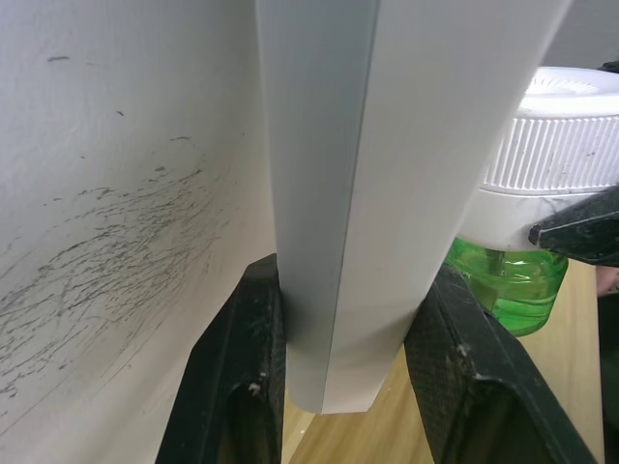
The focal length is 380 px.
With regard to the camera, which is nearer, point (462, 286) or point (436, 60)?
point (436, 60)

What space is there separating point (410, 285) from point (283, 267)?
0.073 ft

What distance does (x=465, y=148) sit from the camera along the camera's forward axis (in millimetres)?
52

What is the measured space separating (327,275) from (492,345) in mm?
29

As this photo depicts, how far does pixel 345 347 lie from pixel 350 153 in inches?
1.76

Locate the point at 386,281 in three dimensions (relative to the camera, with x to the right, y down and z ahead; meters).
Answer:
(0.013, 0.008, 0.065)

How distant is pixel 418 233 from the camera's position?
58 mm

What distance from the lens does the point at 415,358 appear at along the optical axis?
0.077 meters

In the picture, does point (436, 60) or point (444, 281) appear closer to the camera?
point (436, 60)

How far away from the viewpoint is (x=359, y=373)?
0.091 m

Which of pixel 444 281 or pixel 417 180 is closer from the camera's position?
pixel 417 180

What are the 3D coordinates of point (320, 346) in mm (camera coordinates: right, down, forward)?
(2, 24, 80)

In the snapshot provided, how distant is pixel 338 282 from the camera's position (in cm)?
6.4

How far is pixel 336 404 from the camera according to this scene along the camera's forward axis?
0.106 metres

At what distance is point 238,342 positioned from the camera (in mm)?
63

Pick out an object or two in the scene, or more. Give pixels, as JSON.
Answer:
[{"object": "green bottle", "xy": [509, 285]}]

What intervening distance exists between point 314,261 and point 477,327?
2.9 cm

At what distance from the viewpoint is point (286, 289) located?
2.82 inches
